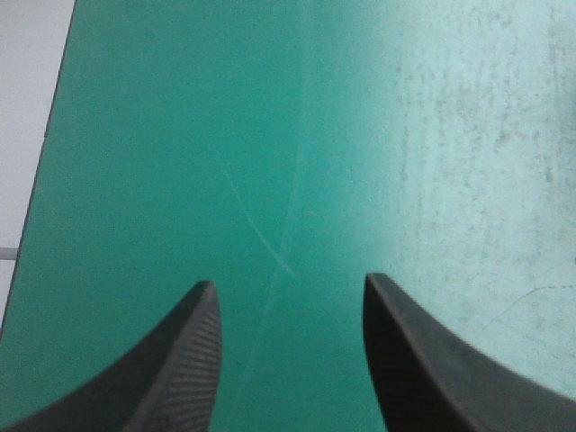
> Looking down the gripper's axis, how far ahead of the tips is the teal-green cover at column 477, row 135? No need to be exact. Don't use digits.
Seventeen centimetres
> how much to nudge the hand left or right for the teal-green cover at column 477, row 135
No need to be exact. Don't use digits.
Twelve centimetres right
